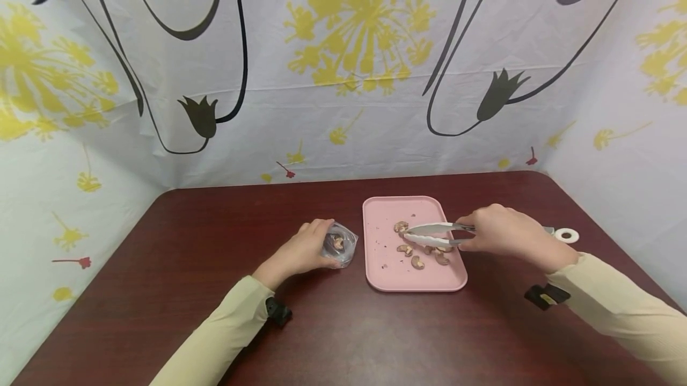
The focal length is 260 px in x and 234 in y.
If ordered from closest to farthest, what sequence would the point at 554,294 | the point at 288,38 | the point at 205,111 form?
the point at 554,294
the point at 288,38
the point at 205,111

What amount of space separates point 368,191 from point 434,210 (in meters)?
0.17

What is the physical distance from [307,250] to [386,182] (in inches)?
13.58

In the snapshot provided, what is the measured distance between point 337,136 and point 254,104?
187 millimetres

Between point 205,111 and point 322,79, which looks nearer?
point 322,79

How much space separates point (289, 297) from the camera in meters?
0.44

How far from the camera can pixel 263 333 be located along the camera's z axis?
15.90 inches

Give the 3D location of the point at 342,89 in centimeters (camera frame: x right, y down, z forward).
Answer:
(0.9, -22.0, 49.1)

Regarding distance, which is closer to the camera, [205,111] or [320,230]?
[320,230]

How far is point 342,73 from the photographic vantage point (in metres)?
0.47

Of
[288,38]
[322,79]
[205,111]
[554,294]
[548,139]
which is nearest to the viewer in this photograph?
[554,294]

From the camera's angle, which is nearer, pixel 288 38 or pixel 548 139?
pixel 288 38

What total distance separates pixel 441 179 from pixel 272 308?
524 mm

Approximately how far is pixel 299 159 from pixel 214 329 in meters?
0.41

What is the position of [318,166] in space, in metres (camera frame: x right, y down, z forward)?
(-0.047, -0.071, 0.640)

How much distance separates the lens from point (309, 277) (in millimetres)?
475

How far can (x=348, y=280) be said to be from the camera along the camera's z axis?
46.4cm

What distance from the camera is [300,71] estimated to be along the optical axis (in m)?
0.46

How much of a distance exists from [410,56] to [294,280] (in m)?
0.49

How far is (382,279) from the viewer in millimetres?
449

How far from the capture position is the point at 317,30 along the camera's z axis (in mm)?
412

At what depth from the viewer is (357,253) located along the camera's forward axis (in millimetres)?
496

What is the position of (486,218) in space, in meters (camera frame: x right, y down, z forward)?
(0.205, 0.040, 0.355)
